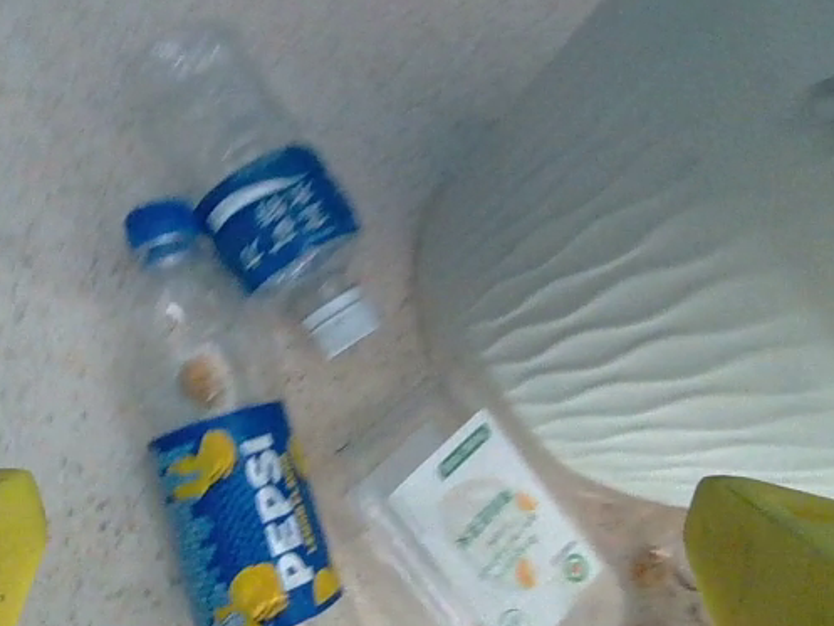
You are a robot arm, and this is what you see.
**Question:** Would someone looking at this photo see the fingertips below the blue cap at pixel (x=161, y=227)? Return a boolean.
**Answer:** True

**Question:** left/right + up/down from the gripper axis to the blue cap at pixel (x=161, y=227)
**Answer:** Left 0.085 metres / down 0.036 metres

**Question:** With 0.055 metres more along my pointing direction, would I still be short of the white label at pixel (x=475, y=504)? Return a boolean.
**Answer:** True

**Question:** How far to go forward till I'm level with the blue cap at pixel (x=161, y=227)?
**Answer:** 0.181 metres

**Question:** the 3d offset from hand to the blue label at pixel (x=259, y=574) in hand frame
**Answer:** Left 0.036 metres / down 0.125 metres / forward 0.085 metres

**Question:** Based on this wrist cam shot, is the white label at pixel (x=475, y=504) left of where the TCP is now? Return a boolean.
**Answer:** False

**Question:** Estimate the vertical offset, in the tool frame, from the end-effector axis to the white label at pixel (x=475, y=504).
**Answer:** Down 0.137 metres

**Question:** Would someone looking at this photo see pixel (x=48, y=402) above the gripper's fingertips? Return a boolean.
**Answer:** True

